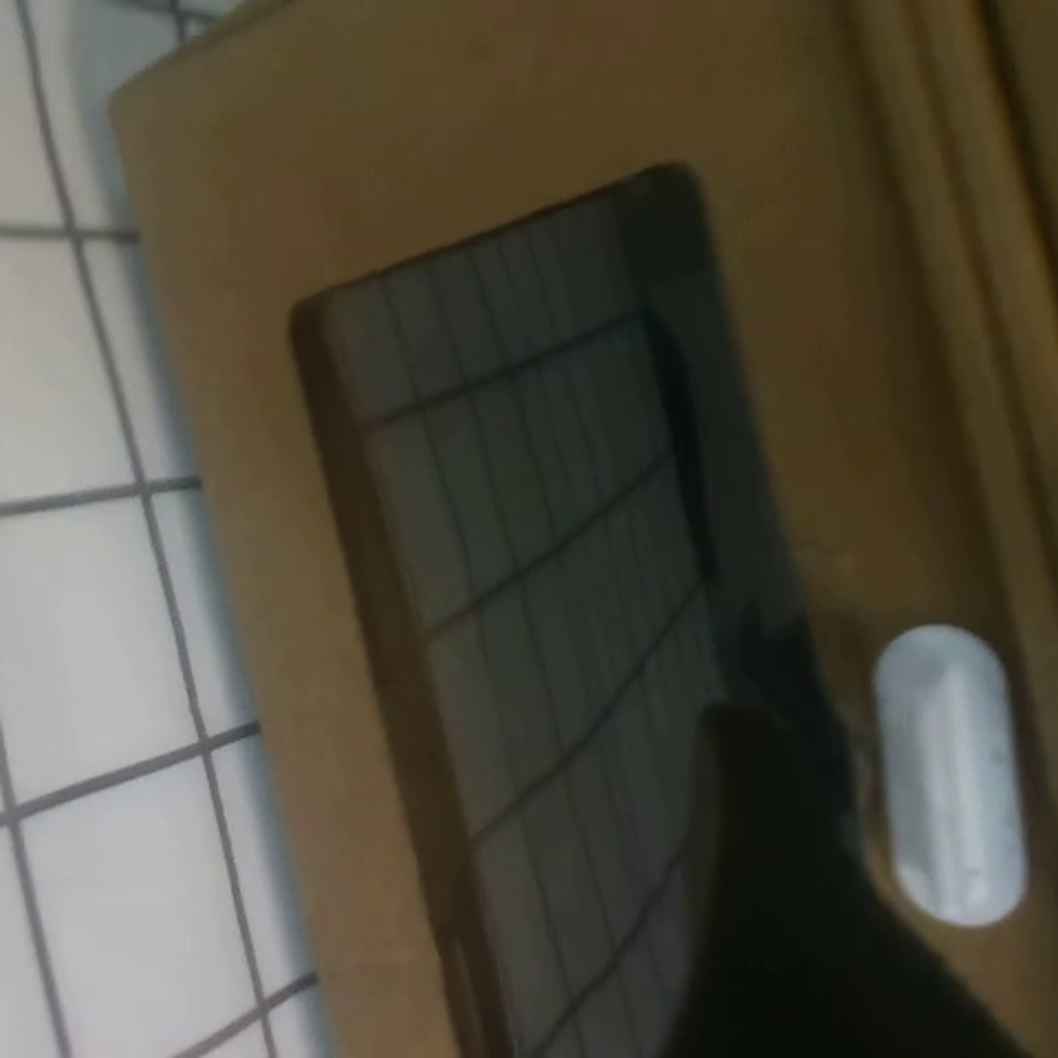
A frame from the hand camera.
The length of the small white oval handle near (x=946, y=763) is what? [m] No need to be exact.
Answer:
0.04
